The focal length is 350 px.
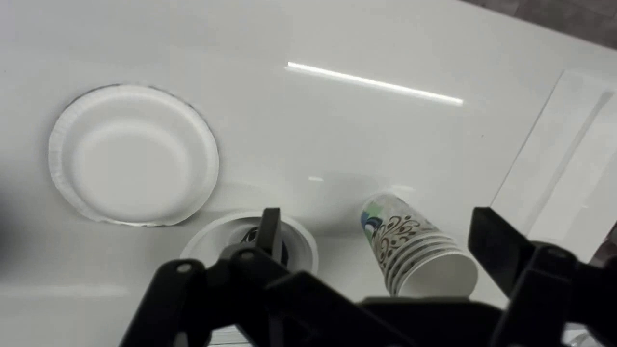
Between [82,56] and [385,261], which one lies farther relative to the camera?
[385,261]

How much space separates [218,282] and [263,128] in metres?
0.274

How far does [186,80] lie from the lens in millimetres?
333

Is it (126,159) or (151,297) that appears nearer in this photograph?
(151,297)

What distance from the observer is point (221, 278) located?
0.365ft

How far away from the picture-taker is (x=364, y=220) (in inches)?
17.21

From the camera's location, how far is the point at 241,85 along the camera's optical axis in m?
0.346

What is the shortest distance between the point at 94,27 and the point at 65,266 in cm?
25.8

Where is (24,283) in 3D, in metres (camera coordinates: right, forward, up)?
(-0.312, 0.386, -0.118)

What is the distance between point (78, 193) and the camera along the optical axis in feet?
1.081

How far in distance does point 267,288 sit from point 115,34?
301 millimetres

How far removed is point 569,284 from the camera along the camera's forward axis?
3.65 inches

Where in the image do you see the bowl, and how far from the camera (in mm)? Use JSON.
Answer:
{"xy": [202, 243], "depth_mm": 397}

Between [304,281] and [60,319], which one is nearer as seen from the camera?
[304,281]

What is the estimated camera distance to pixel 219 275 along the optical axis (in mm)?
113

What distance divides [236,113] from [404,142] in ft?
0.647

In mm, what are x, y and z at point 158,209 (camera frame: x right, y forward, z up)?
(-153, 355, -34)

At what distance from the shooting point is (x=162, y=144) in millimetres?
336
